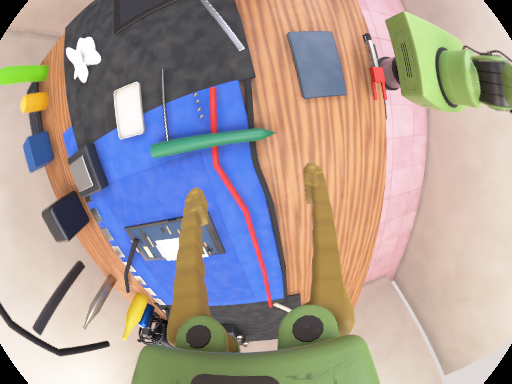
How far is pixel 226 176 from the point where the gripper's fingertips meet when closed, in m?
0.273

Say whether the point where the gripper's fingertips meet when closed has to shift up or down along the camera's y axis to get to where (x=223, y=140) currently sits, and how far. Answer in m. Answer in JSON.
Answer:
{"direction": "up", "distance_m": 0.106}

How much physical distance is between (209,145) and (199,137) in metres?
0.029

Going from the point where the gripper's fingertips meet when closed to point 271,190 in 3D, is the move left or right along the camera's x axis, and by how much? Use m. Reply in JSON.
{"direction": "right", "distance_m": 0.043}

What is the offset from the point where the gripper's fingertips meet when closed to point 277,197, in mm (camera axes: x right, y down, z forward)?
(61, 20, 312)

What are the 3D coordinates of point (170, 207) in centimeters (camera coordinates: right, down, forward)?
(-24.6, 4.5, 47.6)

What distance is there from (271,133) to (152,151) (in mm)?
279

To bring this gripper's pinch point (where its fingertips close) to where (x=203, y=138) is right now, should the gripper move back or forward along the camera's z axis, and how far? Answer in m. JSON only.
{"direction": "forward", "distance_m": 0.195}

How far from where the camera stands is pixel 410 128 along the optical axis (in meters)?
1.075

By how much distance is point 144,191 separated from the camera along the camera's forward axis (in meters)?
0.453

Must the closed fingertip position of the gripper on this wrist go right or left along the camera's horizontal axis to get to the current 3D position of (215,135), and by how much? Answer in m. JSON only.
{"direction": "left", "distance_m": 0.086}

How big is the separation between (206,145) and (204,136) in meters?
0.021

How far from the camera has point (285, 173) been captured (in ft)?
1.501

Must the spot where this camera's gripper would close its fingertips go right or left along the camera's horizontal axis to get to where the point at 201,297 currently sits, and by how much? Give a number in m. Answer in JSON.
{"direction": "left", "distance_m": 0.021}

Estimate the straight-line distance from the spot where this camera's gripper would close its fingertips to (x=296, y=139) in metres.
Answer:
0.295

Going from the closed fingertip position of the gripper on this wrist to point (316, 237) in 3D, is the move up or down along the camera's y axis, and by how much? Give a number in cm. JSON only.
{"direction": "down", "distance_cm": 2.7}

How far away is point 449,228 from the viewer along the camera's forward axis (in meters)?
0.936

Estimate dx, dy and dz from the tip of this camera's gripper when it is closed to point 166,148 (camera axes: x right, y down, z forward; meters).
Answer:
(-0.201, -0.093, 0.191)

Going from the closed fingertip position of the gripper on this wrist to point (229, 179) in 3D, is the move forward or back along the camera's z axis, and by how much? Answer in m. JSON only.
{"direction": "forward", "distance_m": 0.274}

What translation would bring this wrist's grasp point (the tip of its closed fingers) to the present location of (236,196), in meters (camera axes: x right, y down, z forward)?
(-0.047, 0.017, 0.280)
